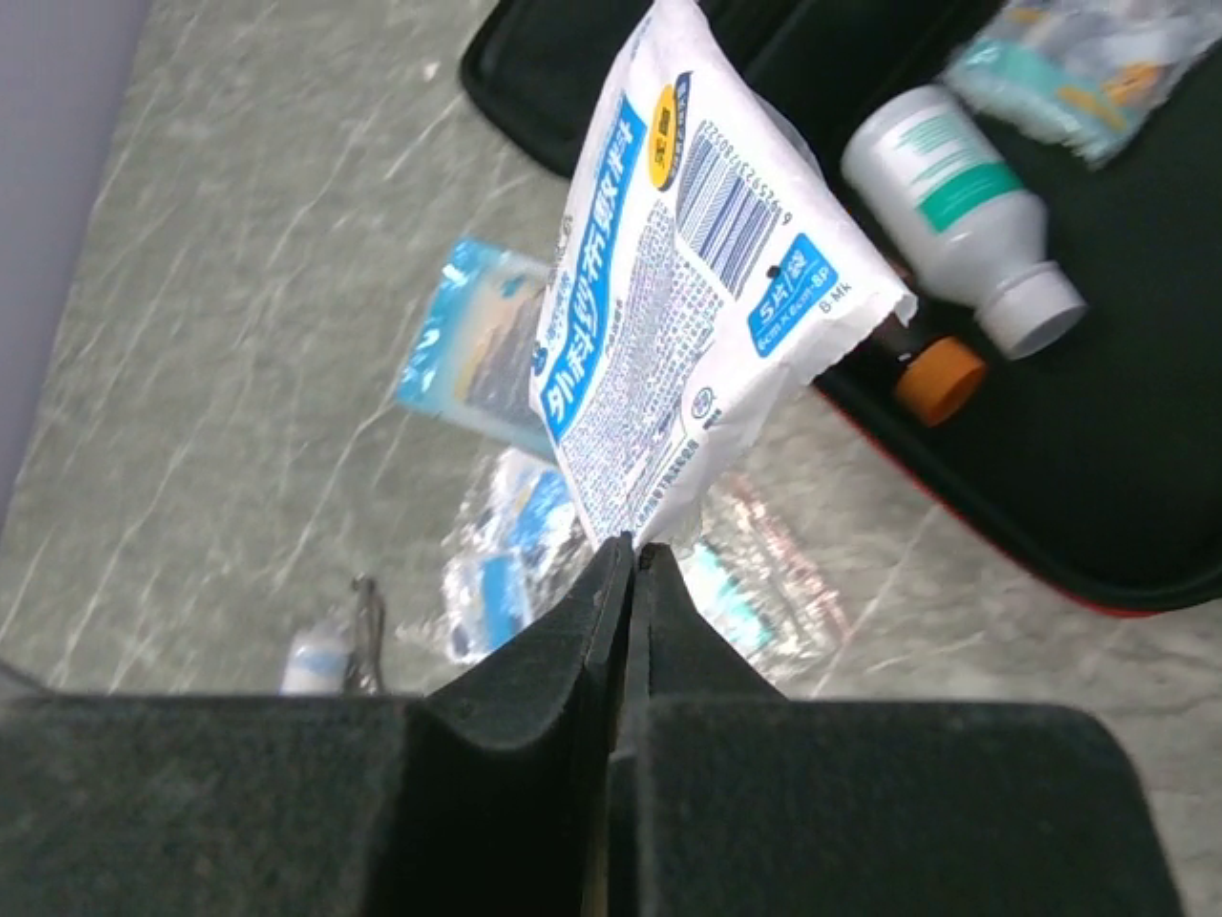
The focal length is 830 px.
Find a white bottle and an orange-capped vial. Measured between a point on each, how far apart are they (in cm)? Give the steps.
White bottle: pixel (961, 191), depth ≈ 28.2 cm
Orange-capped vial: pixel (936, 379), depth ≈ 28.5 cm
Gap in the image plane ≈ 6.4 cm
Depth gap = 28.5 − 28.2 = 0.3 cm
Total distance = √(gap in the image plane² + depth gap²) = √(6.4² + 0.3²) = 6.4 cm
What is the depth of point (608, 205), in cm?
16.9
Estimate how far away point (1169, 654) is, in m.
0.276
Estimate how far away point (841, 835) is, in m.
0.030
